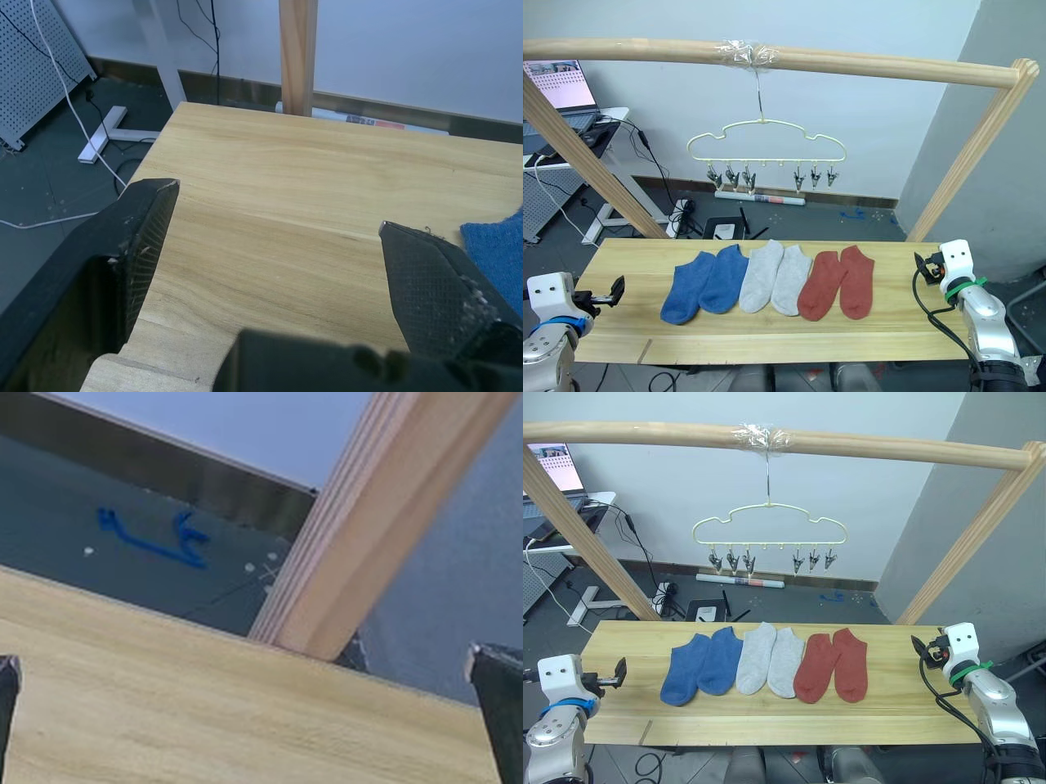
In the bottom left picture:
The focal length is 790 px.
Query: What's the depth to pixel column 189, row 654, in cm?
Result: That's 27.5 cm.
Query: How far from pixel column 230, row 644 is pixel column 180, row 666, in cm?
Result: Straight line: 2.2 cm.
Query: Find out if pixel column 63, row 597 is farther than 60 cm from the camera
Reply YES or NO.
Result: NO
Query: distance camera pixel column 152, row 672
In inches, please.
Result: Close to 10.5 in.
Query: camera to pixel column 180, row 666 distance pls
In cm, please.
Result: Close to 27.0 cm.
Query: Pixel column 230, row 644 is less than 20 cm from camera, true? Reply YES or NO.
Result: NO
